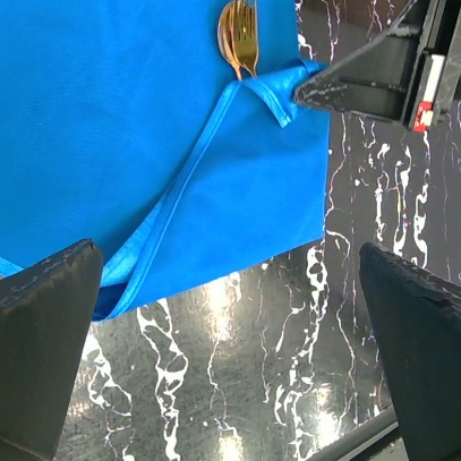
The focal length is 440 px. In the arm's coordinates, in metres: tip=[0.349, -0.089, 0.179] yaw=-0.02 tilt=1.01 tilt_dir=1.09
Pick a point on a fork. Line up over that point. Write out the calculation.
Fork: at (245, 41)
Going straight down, the gripper lands at: (83, 219)
Error right in the image ≈ 0.117 m
Error up in the image ≈ 0.135 m
Image right, in the arm's axes = (cos(yaw), sin(yaw)) = (cos(-0.02), sin(-0.02)) = (1.000, -0.020)
Image up, in the arm's axes = (-sin(yaw), cos(yaw)) = (0.020, 1.000)
Move = error right × image right + error up × image up = 0.117 × (1.000, -0.020) + 0.135 × (0.020, 1.000) = (0.120, 0.133) m
Target = tip + move = (0.349, -0.089) + (0.120, 0.133) = (0.469, 0.044) m
Length of the move = √(0.120² + 0.133²) = 0.179 m
Lined up already (within 0.02 m)? 0.179 ≥ 0.02, so no
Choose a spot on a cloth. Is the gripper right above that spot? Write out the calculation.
Cloth: at (59, 107)
Going straight down, the gripper lands at: (83, 219)
Error right in the image ≈ -0.016 m
Error up in the image ≈ 0.071 m
Image right, in the arm's axes = (cos(yaw), sin(yaw)) = (cos(-0.02), sin(-0.02)) = (1.000, -0.020)
Image up, in the arm's axes = (-sin(yaw), cos(yaw)) = (0.020, 1.000)
Move = error right × image right + error up × image up = -0.016 × (1.000, -0.020) + 0.071 × (0.020, 1.000) = (-0.015, 0.071) m
Target = tip + move = (0.349, -0.089) + (-0.015, 0.071) = (0.334, -0.018) m
Length of the move = √((-0.015)² + 0.071²) = 0.073 m
Lined up (within 0.02 m)? 0.073 ≥ 0.02, so no
